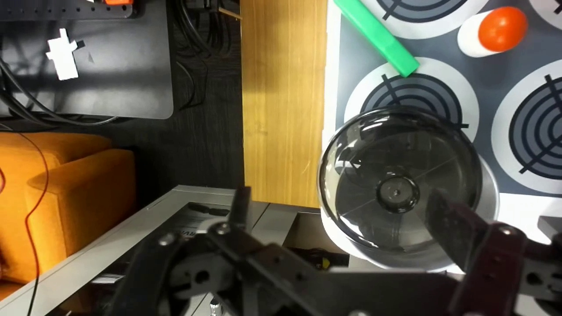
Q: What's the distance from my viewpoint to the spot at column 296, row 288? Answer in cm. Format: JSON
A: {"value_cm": 8.0}
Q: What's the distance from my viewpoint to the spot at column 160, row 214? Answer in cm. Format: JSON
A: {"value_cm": 114.3}
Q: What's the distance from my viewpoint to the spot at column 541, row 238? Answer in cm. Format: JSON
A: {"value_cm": 30.2}
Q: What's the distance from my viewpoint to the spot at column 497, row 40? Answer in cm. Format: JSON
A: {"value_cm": 22.0}
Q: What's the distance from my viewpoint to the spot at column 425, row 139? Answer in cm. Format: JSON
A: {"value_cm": 23.0}
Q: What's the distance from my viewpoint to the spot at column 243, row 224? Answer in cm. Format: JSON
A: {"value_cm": 12.4}
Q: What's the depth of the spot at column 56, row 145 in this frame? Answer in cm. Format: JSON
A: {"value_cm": 104.1}
